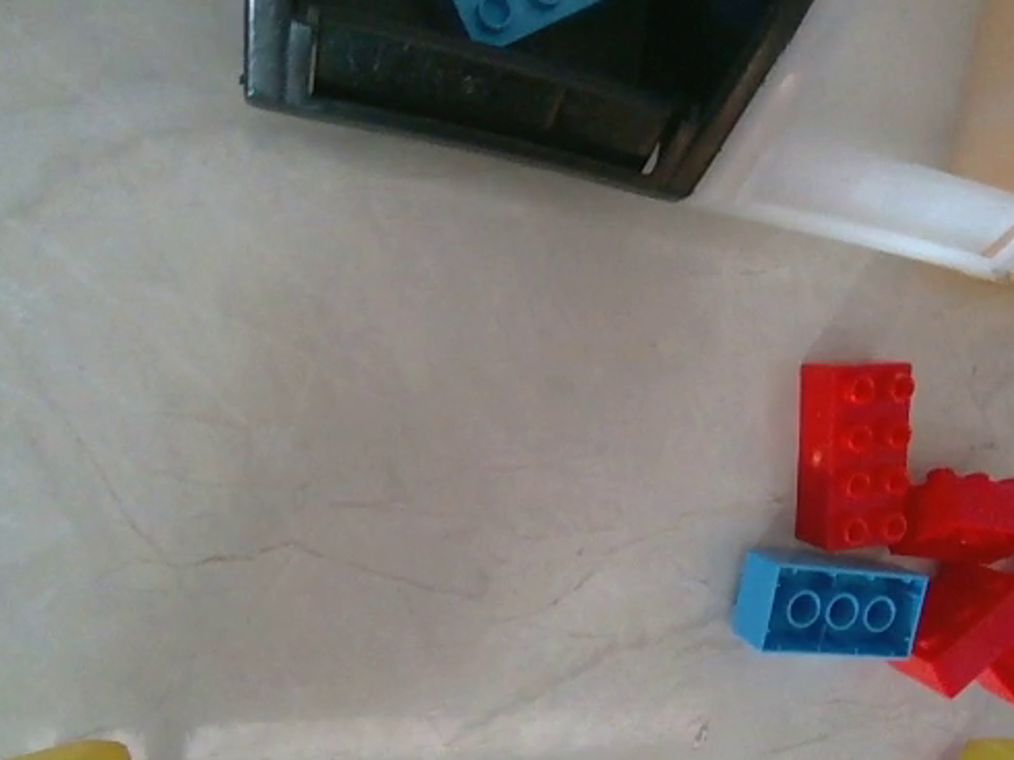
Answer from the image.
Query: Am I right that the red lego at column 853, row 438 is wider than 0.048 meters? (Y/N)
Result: N.
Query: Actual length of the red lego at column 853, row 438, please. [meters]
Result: The object referred to as the red lego at column 853, row 438 is roughly 0.062 meters long.
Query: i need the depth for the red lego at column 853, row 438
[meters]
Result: The camera sees the red lego at column 853, row 438 at a depth of 0.270 meters.
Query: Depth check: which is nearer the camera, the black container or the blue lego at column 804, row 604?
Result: Comparing how far the black container and the blue lego at column 804, row 604 are from the camera, the nearer is the black container.
